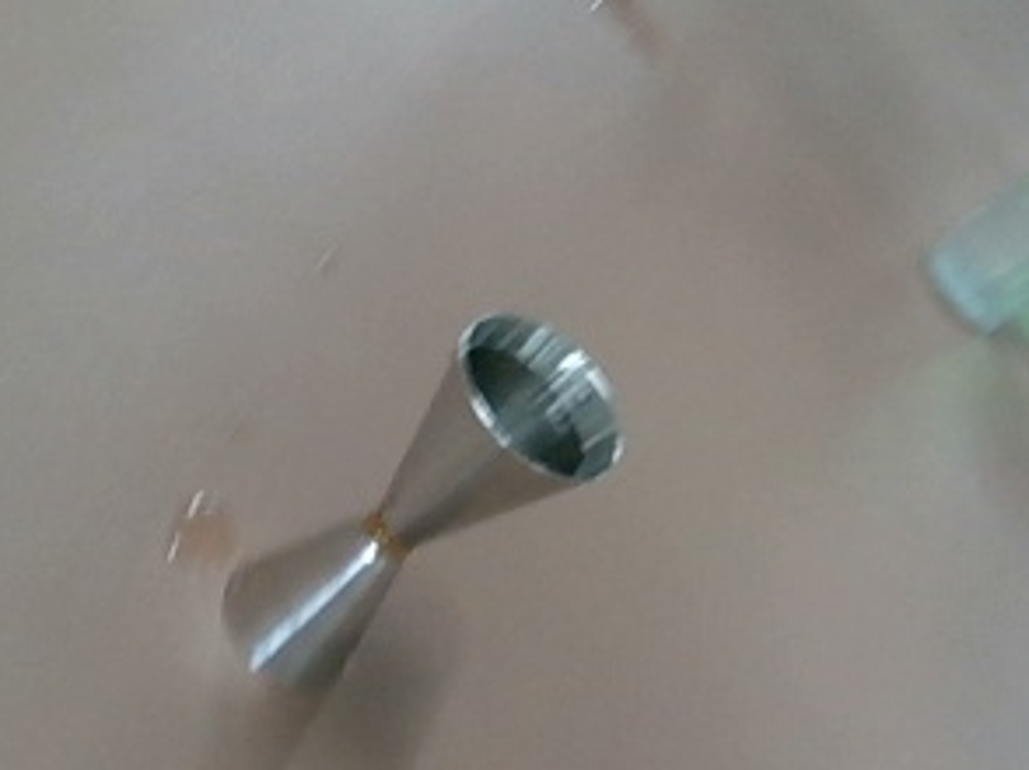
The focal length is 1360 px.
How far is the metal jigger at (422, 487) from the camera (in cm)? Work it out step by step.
True span ≈ 12.5 cm
Endpoints: (230, 636), (590, 358)
Span in the image = sqrt((590 - 230)^2 + (636 - 358)^2) = 455 px
Distance = focal length * true span / span in the image = 1360 * 12.5 / 455 = 37.4 cm
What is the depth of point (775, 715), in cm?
51.7
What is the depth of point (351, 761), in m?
0.37
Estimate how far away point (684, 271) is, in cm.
66.7
